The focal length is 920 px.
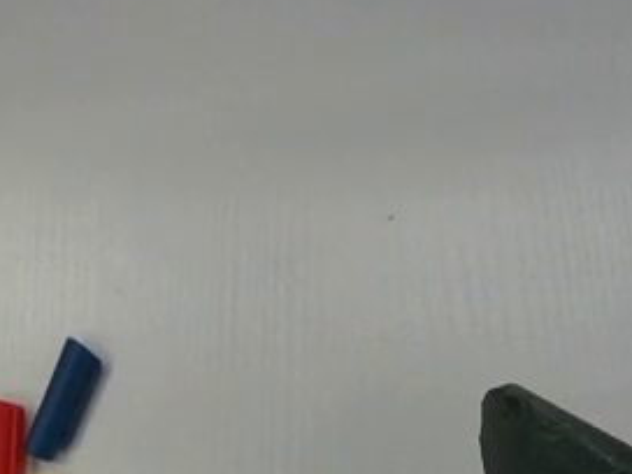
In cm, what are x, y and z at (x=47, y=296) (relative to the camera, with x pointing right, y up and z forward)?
(-9.6, -2.1, 31.8)

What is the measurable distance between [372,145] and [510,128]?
0.151 feet

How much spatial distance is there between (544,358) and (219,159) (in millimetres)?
130

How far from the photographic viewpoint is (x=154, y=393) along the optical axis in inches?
11.83

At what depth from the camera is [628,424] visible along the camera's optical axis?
0.28 m

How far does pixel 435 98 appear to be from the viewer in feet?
1.07

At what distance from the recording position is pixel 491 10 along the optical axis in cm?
33.6

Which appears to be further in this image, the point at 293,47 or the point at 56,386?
the point at 293,47

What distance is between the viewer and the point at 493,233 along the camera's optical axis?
30.7cm

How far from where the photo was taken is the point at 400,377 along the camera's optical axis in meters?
0.29

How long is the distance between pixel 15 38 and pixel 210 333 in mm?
150

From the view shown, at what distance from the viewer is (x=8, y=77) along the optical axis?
0.35 metres

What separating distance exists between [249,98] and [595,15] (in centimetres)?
12.3

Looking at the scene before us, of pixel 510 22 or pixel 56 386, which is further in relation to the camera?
pixel 510 22

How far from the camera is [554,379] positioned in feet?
0.94

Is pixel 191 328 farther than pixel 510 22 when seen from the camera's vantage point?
No

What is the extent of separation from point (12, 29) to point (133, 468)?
18.4 cm

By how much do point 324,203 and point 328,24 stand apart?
71mm

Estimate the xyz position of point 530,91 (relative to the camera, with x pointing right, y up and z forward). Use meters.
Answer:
(0.072, 0.049, 0.323)

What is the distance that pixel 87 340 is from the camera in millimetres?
310

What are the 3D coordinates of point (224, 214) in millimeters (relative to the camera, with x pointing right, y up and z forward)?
(-33, 8, 321)
